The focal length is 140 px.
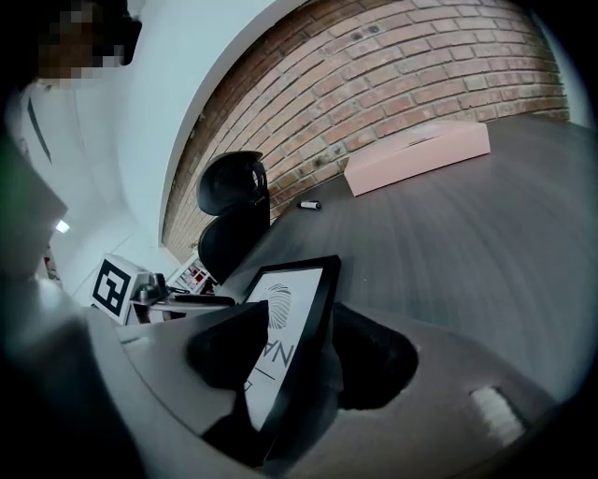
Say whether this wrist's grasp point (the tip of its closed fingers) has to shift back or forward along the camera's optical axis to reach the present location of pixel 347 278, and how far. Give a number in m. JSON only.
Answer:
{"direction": "forward", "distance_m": 0.042}

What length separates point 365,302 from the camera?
0.114 metres

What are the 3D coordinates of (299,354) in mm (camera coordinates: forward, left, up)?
(97, 0, -99)

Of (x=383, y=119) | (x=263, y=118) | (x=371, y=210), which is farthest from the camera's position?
(x=263, y=118)

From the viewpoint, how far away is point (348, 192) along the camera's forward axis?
1.137 ft

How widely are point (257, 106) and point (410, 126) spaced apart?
23.66 inches

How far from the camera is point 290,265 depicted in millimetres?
211

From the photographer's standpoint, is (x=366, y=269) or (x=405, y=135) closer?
(x=366, y=269)

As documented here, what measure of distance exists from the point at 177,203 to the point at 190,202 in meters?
0.272

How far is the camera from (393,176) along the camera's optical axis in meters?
0.239

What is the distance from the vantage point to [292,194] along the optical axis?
0.682 metres

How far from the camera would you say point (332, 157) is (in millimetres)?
517

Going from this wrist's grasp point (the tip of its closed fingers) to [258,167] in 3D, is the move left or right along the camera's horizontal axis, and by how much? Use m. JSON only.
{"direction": "left", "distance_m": 0.124}

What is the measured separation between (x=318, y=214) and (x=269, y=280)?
19.6cm

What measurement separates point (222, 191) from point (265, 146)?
354 mm

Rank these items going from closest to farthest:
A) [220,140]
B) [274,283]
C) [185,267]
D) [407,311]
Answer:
[407,311] < [274,283] < [220,140] < [185,267]

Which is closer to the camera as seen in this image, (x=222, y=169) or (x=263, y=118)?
(x=222, y=169)

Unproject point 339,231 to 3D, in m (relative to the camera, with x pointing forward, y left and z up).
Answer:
(0.229, -0.066, 0.005)

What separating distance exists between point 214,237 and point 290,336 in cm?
28.9

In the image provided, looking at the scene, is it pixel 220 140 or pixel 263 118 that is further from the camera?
pixel 220 140

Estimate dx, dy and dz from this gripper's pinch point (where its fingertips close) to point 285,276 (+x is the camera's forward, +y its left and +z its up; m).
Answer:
(0.094, 0.014, -0.007)

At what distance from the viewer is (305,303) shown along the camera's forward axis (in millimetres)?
142

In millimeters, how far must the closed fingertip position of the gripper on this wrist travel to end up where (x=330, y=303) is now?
46

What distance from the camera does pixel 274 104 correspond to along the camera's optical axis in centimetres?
44.6

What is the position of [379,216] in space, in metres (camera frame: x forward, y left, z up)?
(0.196, -0.121, 0.028)

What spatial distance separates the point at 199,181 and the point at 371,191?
0.413m

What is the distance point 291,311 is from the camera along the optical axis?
0.469ft
